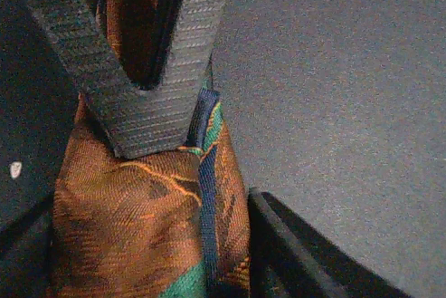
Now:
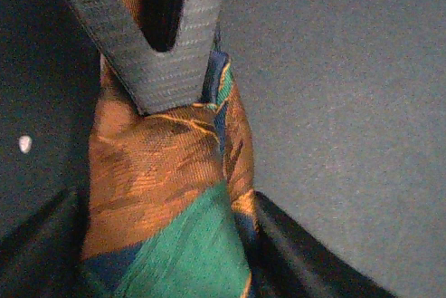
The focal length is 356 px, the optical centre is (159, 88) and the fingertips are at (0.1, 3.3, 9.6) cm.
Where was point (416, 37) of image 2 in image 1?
[423, 77]
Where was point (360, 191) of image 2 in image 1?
[359, 239]
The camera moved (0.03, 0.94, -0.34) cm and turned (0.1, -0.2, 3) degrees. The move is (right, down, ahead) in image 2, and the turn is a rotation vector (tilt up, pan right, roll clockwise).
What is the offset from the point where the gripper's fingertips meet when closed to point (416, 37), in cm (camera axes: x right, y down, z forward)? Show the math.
Match in image 1: (423, 77)
Lens distortion: small
Corrected for the turn = (423, 77) rotated by (-0.1, 0.2, -3) degrees = (424, 64)
Shift in y = 64 - 37 = 27 px
Pixels from centre = 64 - 88 = -24 px
Depth = (focal length * move down - pixels from centre * move ahead) / shift = (356 * 0.94 - (-24) * (-0.34)) / 27 = (334.64 - 8.16) / 27 = 326.48 / 27 = 12.1 cm
Right of the camera ~ 8.9 cm
Down from the camera ~ -1.8 cm
Offset = (right, down, depth) - fingertips = (8.9, -1.8, 12.1) - (0.1, 3.3, 9.6) = (8.8, -5.1, 2.5) cm
If I closed now, would that point be between the fingertips? no
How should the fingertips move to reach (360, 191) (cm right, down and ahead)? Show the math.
Match in image 1: (359, 239)
Lens distortion: small
Corrected for the turn = (359, 239) rotated by (-0.1, 0.2, -3) degrees = (368, 229)
Shift in y = 229 - 191 = 38 px
Pixels from centre = 229 - 88 = 141 px
Depth = (focal length * move down - pixels from centre * move ahead) / shift = (356 * 0.94 - 141 * (-0.34)) / 38 = (334.64 - (-47.94)) / 38 = 382.58 / 38 = 10.1 cm
Right of the camera = (x - centre x) * depth / focal length = (360 - 159) * 10.1 / 356 = 5.7 cm
Down from the camera = (y - centre y) * depth / focal length = (191 - 88) * 10.1 / 356 = 2.9 cm
Offset = (right, down, depth) - fingertips = (5.7, 2.9, 10.1) - (0.1, 3.3, 9.6) = (5.6, -0.4, 0.5) cm
If I closed now, would that point be between the fingertips? no
